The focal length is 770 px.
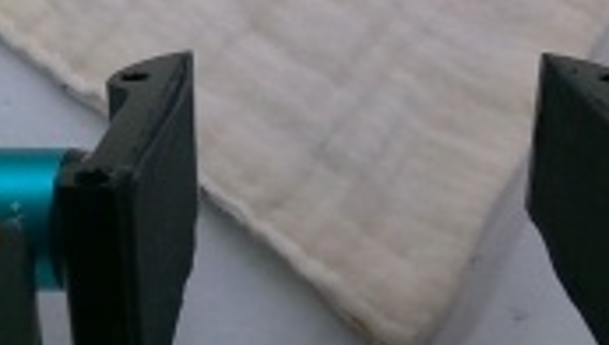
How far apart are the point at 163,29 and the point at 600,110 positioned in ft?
0.32

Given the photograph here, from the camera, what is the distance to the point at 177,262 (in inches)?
3.48

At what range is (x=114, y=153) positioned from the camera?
0.248ft

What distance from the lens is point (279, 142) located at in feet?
0.48

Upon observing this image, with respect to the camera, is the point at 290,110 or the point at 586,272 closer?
the point at 586,272

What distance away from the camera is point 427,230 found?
5.64 inches

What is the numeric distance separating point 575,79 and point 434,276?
0.06m

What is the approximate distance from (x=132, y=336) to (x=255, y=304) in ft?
0.20

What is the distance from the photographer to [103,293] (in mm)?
73

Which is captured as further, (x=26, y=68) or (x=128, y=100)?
(x=26, y=68)

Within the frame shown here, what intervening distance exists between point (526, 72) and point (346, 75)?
0.04 meters

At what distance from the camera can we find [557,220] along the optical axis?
0.323 feet

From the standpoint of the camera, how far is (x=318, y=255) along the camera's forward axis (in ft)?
0.46

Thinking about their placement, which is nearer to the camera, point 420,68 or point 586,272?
point 586,272

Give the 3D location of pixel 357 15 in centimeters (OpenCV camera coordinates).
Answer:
(1.1, -3.4, 16.4)

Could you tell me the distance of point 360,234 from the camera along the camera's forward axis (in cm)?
14.1

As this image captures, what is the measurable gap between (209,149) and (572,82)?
73 millimetres

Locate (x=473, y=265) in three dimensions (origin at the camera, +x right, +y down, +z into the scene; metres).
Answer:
(0.030, 0.016, 0.141)

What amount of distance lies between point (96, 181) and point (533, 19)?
125mm

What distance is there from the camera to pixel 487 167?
0.495ft

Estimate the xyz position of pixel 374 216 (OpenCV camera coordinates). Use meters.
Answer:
(0.013, 0.008, 0.143)
